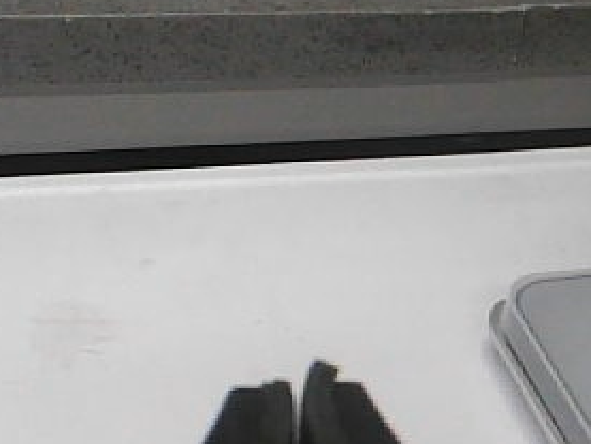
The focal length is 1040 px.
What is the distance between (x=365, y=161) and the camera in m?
0.615

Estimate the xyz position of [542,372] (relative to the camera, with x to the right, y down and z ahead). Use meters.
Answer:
(0.102, 0.062, 0.434)

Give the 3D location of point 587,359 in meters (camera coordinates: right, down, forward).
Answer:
(0.121, 0.057, 0.435)

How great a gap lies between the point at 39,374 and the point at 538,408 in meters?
0.213

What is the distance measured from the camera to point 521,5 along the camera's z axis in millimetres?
570

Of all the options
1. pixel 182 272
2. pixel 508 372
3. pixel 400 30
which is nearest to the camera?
pixel 508 372

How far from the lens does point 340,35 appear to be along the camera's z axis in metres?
0.555

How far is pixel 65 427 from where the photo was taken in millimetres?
431

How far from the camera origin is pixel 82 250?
20.78 inches

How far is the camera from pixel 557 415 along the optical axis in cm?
42.4

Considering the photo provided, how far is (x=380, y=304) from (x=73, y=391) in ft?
0.503

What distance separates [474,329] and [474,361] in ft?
0.073

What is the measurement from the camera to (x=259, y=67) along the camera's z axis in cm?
55.7

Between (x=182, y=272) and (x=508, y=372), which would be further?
(x=182, y=272)

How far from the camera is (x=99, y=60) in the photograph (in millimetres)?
538

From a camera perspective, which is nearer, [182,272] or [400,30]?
[182,272]

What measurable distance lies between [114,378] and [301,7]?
220 millimetres

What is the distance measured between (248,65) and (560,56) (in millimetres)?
179

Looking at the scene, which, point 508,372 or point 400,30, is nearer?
point 508,372

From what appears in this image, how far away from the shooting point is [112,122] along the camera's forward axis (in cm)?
57.7

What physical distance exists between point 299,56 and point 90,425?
0.230 meters

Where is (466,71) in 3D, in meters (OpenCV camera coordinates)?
(0.096, -0.084, 0.585)

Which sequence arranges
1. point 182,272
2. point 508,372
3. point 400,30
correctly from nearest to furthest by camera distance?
1. point 508,372
2. point 182,272
3. point 400,30
